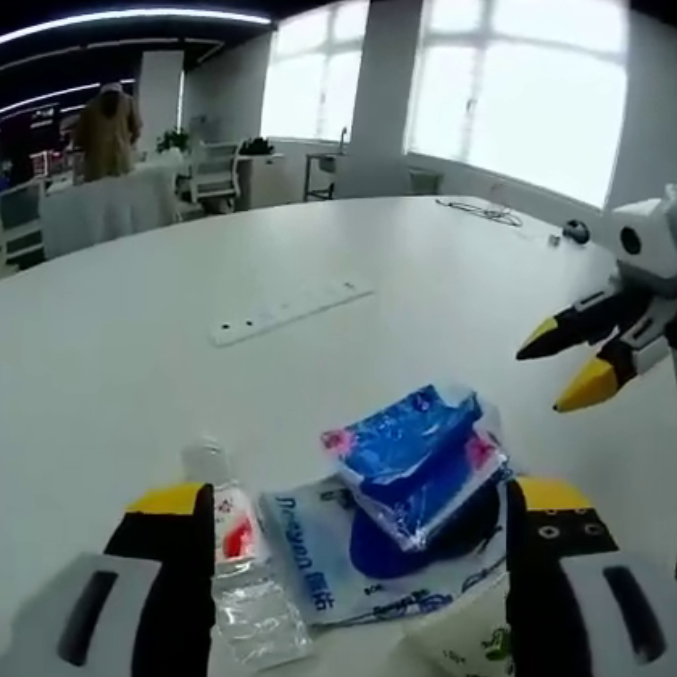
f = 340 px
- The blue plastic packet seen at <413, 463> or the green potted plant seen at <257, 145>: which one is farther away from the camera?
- the green potted plant
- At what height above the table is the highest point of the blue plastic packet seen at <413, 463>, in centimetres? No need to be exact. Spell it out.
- seven centimetres
